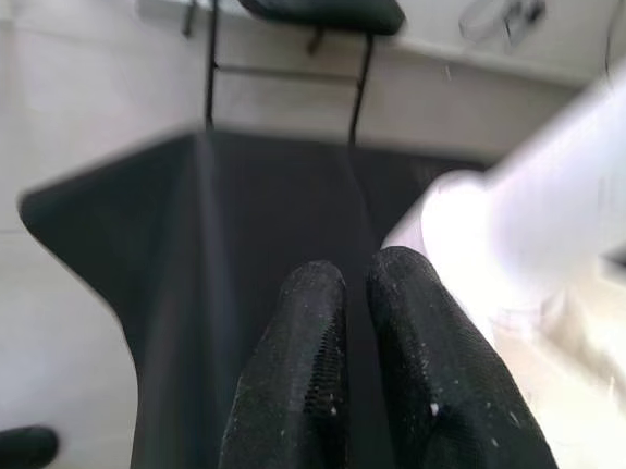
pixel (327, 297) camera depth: 76 millimetres.
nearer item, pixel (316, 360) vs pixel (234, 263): Pixel (316, 360).
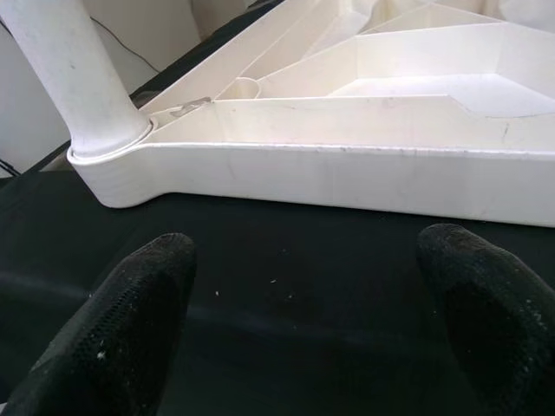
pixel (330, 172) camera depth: 175 millimetres.
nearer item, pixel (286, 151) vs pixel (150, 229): Pixel (286, 151).
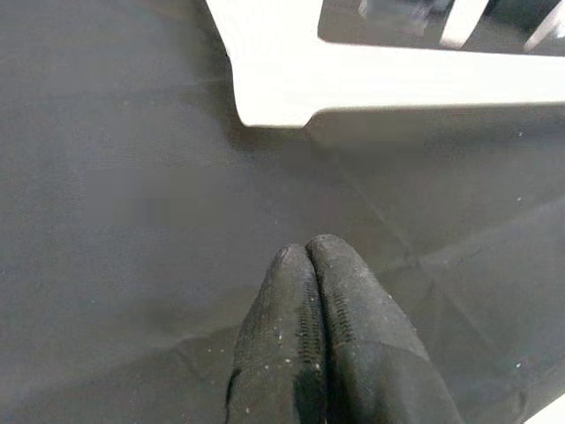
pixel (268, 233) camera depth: 242 millimetres.
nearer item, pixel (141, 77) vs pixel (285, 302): Pixel (285, 302).
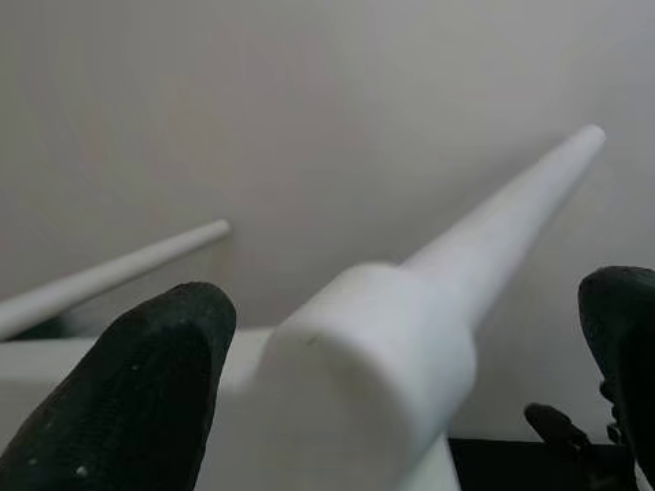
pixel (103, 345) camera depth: 76 millimetres.
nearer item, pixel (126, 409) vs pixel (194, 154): Pixel (126, 409).
